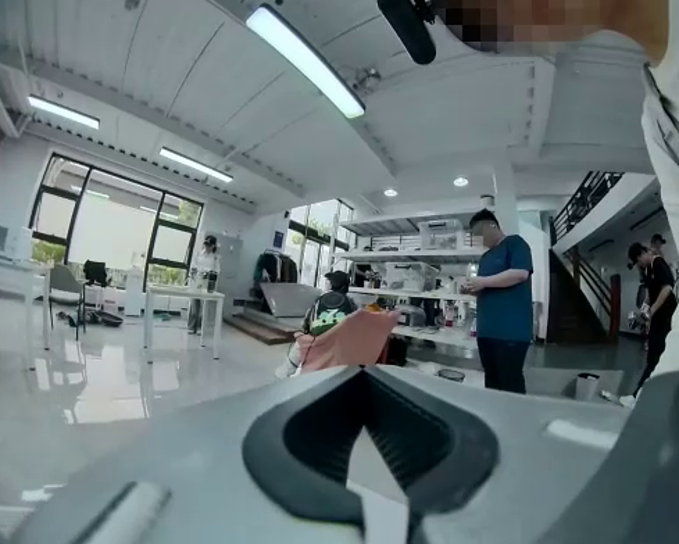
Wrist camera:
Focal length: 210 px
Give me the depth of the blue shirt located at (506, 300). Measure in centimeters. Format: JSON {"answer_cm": 111.0}
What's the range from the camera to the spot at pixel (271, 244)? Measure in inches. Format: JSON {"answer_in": 220.6}
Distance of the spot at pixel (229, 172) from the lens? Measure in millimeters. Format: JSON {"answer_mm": 3555}
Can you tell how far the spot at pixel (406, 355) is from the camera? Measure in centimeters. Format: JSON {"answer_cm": 226.8}
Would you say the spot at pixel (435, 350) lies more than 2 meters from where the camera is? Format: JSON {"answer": true}
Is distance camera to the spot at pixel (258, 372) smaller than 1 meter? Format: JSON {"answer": false}
